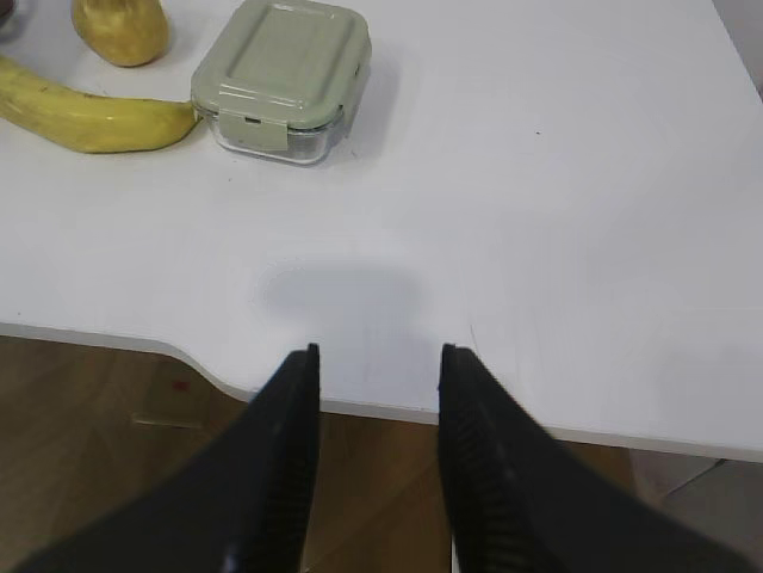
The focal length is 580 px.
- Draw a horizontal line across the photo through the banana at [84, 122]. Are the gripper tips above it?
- No.
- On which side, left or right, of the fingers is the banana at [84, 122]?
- Left.
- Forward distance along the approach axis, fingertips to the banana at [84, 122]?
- 303 millimeters.
